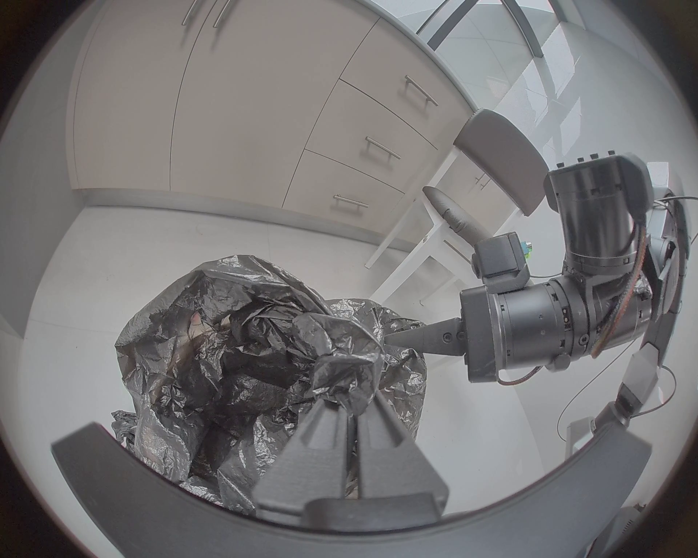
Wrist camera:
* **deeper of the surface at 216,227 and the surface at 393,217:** the surface at 393,217
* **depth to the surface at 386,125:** 480 mm
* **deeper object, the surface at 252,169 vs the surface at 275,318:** the surface at 252,169
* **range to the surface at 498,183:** 489 mm
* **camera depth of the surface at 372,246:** 1004 mm
